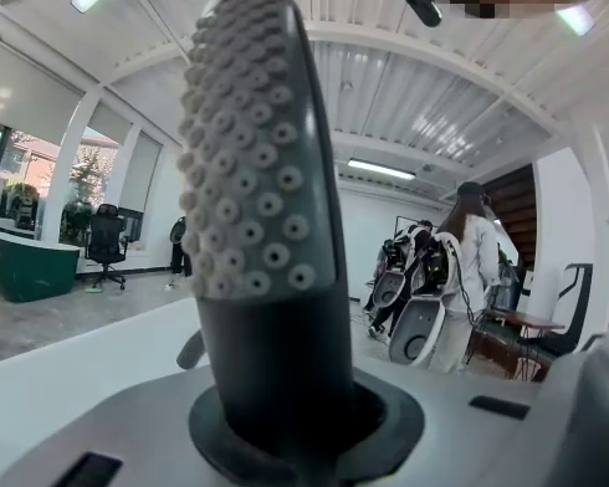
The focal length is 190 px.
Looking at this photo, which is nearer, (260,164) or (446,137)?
(260,164)

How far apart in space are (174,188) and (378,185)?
4.435m

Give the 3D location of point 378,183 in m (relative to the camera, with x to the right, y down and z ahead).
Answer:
(1.625, -1.340, 3.917)

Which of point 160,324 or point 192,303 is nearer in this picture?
point 160,324

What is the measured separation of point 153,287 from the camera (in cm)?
234.0

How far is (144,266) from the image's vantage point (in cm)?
296.8

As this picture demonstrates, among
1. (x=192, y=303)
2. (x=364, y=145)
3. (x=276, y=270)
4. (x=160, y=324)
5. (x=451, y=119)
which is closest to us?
(x=276, y=270)

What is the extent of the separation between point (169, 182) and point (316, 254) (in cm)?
454.9

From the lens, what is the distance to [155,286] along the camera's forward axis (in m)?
2.418

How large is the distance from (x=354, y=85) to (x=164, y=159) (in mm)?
3611

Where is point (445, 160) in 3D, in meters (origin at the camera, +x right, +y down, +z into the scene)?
(2.306, -1.383, 2.554)

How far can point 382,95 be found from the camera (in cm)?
180.0

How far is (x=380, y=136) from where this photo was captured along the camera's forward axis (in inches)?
101.32

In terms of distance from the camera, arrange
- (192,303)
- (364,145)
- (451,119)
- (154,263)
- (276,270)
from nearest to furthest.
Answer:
(276,270)
(192,303)
(451,119)
(364,145)
(154,263)

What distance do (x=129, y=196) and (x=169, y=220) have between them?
1.027 meters

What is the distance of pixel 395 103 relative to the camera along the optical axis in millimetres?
1872

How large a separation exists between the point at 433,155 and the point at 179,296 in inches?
174.76

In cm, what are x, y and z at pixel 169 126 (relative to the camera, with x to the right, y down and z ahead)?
(-246.1, -222.1, 271.0)

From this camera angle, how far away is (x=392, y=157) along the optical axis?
283.5 cm

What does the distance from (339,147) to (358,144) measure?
1.214ft

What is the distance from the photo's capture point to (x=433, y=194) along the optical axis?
369.0cm

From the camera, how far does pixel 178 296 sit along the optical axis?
230.0cm

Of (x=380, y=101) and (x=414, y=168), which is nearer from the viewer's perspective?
(x=380, y=101)
